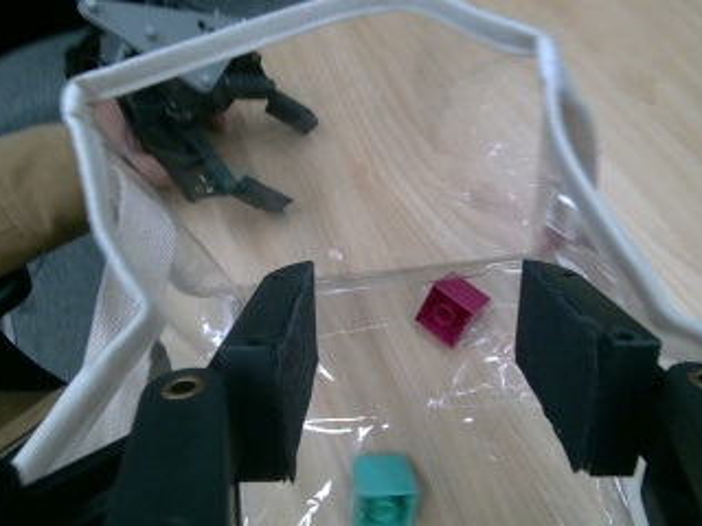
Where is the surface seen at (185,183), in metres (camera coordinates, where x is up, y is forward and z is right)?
(0.054, 0.329, -0.112)

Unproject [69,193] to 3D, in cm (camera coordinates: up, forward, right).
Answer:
(5.1, 36.4, -20.8)

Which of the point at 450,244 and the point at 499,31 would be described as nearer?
the point at 499,31

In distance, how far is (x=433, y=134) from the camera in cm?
38.3

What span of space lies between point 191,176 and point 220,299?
0.291 feet

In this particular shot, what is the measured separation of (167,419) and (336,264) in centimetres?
28.9

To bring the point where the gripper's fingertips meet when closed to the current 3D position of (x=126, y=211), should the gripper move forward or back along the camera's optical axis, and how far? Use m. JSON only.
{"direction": "forward", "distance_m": 0.089}

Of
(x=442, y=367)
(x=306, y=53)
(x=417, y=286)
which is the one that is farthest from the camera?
(x=306, y=53)

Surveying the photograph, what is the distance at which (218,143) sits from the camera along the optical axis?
0.413 metres

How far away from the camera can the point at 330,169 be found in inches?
15.14

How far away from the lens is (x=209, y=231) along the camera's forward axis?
0.378 meters

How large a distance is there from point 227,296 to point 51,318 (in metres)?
0.975

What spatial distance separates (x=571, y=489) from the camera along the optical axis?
0.267 metres

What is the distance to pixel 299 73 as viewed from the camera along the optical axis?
432 mm

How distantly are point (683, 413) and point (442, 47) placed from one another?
0.421 metres

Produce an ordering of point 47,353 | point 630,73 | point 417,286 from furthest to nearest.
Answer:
1. point 47,353
2. point 630,73
3. point 417,286

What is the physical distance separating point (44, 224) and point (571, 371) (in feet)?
1.298

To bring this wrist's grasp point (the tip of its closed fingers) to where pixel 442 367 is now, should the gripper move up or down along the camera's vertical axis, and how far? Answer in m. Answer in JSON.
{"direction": "down", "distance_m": 0.061}

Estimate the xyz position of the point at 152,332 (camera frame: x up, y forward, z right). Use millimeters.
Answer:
(-19, 131, -53)

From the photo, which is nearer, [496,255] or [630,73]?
[496,255]

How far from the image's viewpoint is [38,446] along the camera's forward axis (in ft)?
0.312

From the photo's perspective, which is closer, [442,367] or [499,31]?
[499,31]

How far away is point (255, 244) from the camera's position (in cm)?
36.7

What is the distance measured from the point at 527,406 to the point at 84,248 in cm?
117.1

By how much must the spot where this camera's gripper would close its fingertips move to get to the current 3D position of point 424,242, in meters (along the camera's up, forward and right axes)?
(0.022, 0.234, 0.038)

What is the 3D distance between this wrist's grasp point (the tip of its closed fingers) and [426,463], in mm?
211

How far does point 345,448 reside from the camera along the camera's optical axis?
0.297 m
